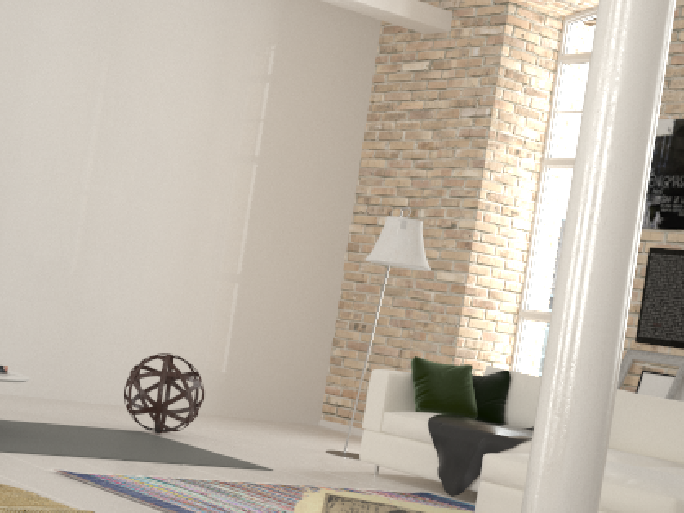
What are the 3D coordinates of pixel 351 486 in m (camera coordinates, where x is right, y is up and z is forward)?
(0.05, -1.33, 8.44)

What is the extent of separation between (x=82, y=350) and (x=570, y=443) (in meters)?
7.30

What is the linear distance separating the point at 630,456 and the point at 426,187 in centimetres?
472

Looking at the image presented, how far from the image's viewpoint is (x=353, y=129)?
42.6 feet

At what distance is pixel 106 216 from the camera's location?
450 inches

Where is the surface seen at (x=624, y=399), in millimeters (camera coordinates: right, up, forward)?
(1685, -859, 8823)

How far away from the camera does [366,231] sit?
12848mm

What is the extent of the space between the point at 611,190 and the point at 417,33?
8.26 m

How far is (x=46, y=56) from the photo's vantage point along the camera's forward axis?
11.0 metres

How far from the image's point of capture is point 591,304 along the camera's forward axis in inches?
182

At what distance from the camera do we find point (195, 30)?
11.9 m

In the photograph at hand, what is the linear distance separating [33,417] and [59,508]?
3.81m

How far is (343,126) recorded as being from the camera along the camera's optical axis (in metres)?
12.9

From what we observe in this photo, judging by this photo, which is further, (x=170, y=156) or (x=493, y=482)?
(x=170, y=156)

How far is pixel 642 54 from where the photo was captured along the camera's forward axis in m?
4.66

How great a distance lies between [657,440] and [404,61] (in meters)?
5.29

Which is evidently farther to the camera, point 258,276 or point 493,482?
point 258,276

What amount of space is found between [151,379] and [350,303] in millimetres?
2048

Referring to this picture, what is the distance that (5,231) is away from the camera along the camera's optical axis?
35.7 ft

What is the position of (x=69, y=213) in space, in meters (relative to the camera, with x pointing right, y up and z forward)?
(-2.12, 0.34, 11.22)

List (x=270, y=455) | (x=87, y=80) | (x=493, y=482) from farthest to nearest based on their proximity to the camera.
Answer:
(x=87, y=80) → (x=270, y=455) → (x=493, y=482)

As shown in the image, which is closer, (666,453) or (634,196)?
(634,196)

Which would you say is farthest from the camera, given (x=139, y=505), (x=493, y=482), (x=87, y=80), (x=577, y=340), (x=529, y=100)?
(x=529, y=100)
